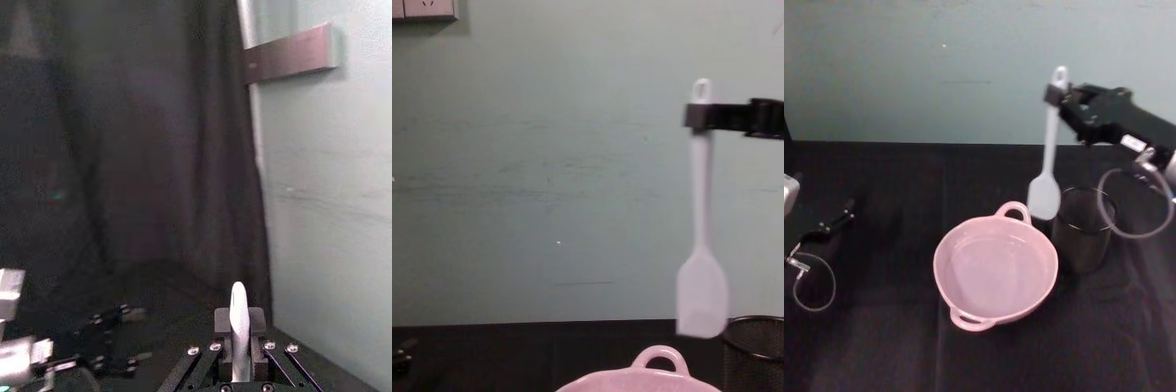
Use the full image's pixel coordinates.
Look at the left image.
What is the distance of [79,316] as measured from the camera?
2.496 feet

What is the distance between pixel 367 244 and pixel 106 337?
1.967ft

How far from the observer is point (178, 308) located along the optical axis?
725 millimetres

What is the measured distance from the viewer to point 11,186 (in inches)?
31.08

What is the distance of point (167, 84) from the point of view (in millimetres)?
872

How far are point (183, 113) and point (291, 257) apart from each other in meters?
0.527

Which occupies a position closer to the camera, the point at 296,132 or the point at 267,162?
the point at 296,132

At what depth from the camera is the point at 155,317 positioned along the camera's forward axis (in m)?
0.707

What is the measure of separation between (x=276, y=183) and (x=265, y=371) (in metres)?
0.839

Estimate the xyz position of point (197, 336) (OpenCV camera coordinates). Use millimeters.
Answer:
(4, 272, 620)

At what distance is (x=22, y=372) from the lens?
0.418m

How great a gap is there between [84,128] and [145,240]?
14.19 inches

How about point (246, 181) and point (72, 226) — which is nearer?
point (72, 226)

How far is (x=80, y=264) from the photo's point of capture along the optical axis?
908mm

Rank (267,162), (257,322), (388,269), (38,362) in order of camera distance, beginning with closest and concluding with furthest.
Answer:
(257,322)
(38,362)
(388,269)
(267,162)

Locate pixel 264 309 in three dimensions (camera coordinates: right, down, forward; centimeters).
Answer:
(22.7, 37.5, 104.5)

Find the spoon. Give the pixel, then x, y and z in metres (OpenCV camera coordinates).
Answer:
(238, 327), at (0.019, 0.059, 0.142)

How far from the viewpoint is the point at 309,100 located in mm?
774
